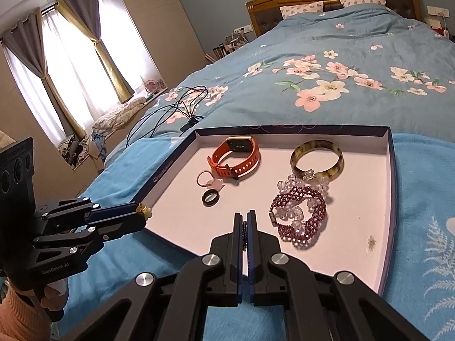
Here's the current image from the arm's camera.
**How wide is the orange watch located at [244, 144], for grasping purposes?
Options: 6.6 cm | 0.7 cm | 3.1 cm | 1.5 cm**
6.6 cm

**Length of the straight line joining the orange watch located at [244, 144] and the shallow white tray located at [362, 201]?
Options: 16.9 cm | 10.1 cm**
16.9 cm

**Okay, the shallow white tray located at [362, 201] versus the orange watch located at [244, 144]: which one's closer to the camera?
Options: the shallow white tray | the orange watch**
the shallow white tray

